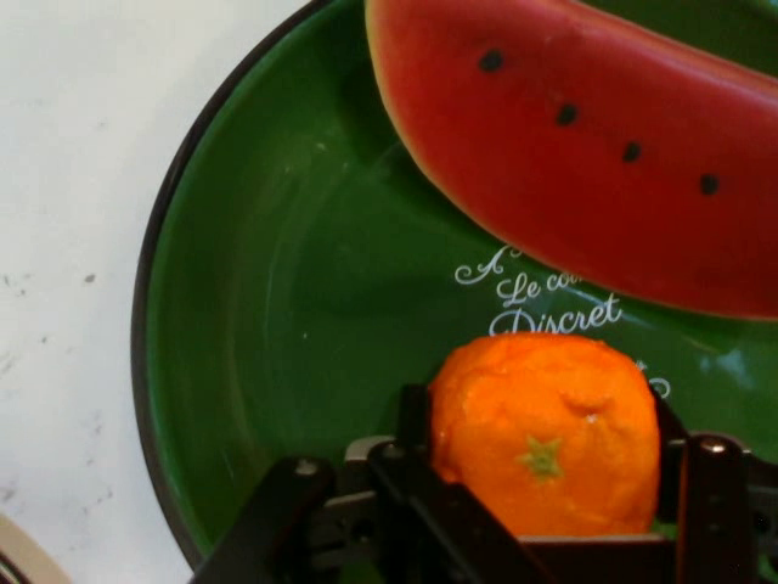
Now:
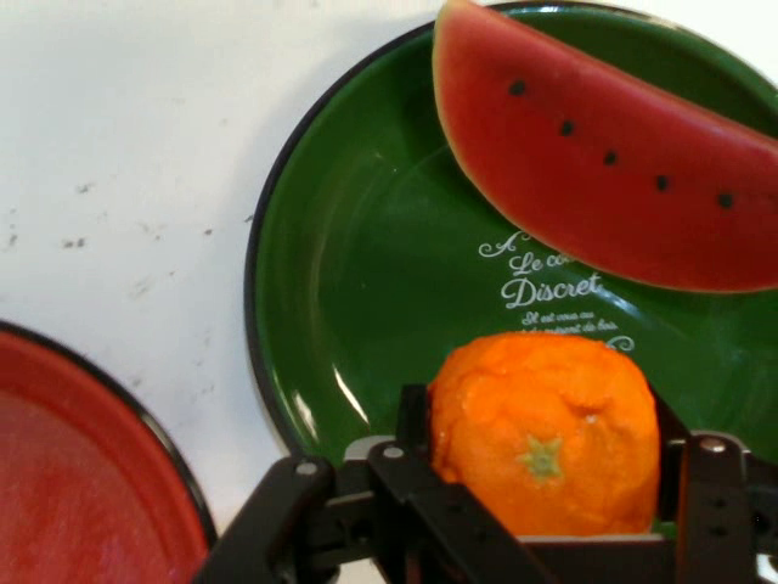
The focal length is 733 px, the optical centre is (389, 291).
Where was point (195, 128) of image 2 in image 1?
[62, 138]
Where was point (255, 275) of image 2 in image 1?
[147, 346]
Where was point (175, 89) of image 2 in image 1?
[33, 87]
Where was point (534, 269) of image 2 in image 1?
[530, 296]
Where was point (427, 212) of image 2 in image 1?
[381, 229]
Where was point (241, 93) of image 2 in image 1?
[121, 85]
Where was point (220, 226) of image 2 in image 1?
[106, 270]
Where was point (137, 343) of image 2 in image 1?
[5, 440]
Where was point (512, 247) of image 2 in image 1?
[498, 268]
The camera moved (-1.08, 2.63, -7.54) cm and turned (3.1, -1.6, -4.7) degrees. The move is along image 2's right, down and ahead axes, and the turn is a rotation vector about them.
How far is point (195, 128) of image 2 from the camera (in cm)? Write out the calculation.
In image 1: (62, 138)
Lens distortion: small
With the camera's turn undone = (62, 138) rotated by (-3.1, 1.6, 4.7) degrees = (101, 156)
Shift in x = 101 - 195 = -94 px
Pixels from centre = 101 - 389 = -288 px
Depth = (focal length * move right - pixels from centre * move ahead) / shift = (733 * (-1.08) - (-288) * (-7.54)) / (-94) = (-791.64 - 2171.52) / (-94) = -2963.16 / (-94) = 31.5 cm
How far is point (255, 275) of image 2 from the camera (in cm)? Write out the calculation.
In image 1: (147, 346)
Lens distortion: small
With the camera's turn undone = (147, 346) rotated by (-3.1, 1.6, 4.7) degrees = (163, 366)
Shift in x = 163 - 255 = -92 px
Pixels from centre = 163 - 389 = -226 px
Depth = (focal length * move right - pixels from centre * move ahead) / shift = (733 * (-1.08) - (-226) * (-7.54)) / (-92) = (-791.64 - 1704.04) / (-92) = -2495.68 / (-92) = 27.1 cm
